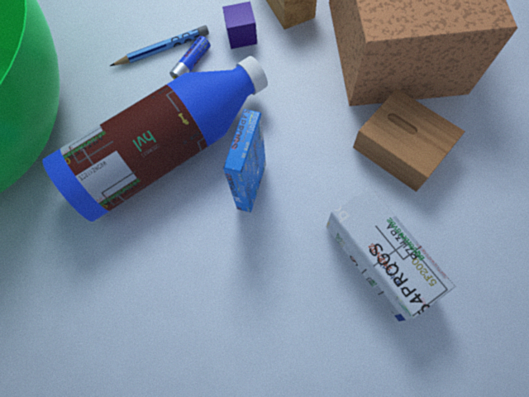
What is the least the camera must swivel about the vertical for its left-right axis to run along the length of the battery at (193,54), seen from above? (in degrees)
around 58°
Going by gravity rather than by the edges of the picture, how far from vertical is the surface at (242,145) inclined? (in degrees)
around 90°
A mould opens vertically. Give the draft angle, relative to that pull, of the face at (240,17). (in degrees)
around 90°
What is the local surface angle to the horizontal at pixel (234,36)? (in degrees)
around 90°
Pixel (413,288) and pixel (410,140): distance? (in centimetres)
around 12.0 centimeters
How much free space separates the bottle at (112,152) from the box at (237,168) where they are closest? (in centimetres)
around 2.6 centimeters
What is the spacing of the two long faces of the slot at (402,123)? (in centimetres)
around 0.9 centimeters
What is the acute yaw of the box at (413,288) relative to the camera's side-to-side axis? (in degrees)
around 56°
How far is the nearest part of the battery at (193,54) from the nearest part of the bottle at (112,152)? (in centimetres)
around 2.8 centimeters
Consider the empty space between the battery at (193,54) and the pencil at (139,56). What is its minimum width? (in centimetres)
around 0.6 centimeters
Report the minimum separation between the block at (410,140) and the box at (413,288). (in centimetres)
around 3.8 centimeters
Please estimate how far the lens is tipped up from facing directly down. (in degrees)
around 21°
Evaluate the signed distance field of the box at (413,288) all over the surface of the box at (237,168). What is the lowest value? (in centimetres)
around 6.3 centimeters
